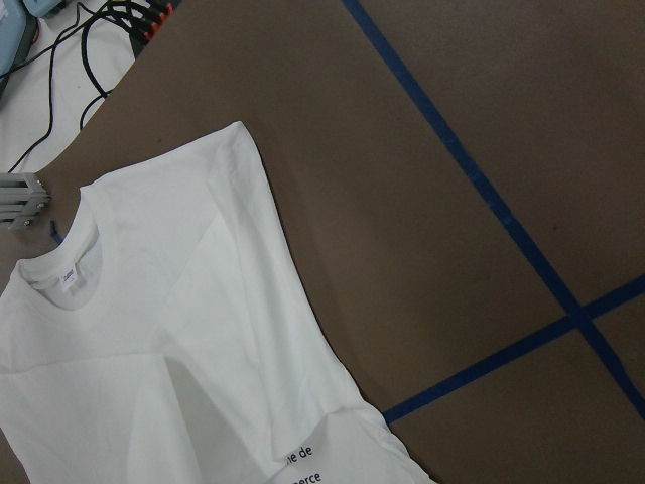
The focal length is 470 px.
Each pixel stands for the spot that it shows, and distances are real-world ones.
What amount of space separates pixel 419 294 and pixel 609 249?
12.8 cm

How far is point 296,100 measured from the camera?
38.3cm

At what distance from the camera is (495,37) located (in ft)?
1.031

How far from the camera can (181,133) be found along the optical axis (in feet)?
1.440

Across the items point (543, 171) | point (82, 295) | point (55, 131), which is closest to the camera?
point (543, 171)

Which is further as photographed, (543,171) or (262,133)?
(262,133)

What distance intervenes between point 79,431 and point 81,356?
9.1cm

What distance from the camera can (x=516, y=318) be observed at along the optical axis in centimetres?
32.3

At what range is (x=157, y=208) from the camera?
458mm

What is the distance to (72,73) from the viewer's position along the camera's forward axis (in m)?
0.639

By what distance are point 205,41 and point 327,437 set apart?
0.362 m

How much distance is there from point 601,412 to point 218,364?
0.313 m

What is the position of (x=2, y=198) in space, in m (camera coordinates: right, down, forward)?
(-0.327, -0.043, 0.473)

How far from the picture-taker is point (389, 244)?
359 mm

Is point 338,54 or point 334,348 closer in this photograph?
point 338,54

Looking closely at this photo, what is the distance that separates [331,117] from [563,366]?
247 millimetres

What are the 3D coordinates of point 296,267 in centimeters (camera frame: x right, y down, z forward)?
(-2.3, 2.3, 39.8)

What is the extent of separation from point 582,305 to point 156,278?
0.373 m

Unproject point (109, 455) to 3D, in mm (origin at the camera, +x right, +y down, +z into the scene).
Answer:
(-239, 239, 518)

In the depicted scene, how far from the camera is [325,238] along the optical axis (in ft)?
1.257

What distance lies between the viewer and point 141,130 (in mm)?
460

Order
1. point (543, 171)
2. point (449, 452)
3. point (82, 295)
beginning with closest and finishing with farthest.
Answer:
point (543, 171) < point (449, 452) < point (82, 295)

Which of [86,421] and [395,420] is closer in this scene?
[395,420]
